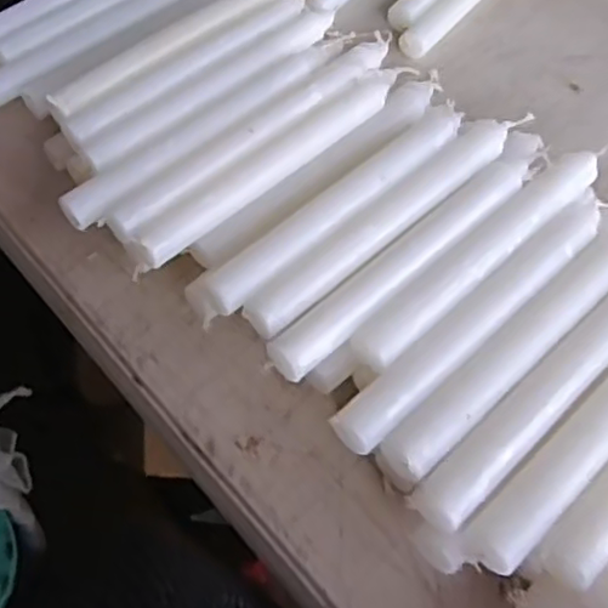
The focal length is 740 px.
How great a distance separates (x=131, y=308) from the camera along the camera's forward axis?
428mm

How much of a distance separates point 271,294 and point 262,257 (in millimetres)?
21

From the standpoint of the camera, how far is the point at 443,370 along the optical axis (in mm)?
383

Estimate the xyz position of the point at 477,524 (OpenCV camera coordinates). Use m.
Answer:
(0.070, 0.092, 0.354)

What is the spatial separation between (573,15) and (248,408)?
0.419 meters

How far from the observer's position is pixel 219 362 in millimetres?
424

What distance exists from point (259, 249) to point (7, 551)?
0.915ft

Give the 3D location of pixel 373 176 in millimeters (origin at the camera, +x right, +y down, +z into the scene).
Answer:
(37, -74, 428)

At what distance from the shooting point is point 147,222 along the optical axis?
1.278 ft

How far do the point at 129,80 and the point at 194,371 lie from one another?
0.607ft

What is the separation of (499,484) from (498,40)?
14.04 inches

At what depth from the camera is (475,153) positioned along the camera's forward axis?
451mm

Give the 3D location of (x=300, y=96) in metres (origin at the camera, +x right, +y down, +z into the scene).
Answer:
(-0.003, -0.128, 0.449)

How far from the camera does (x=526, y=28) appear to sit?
585 millimetres

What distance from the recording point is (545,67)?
1.873 feet

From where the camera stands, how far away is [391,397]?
371mm

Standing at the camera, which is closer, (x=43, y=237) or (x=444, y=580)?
(x=444, y=580)

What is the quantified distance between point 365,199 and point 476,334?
89 mm

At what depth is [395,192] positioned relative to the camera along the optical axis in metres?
0.425
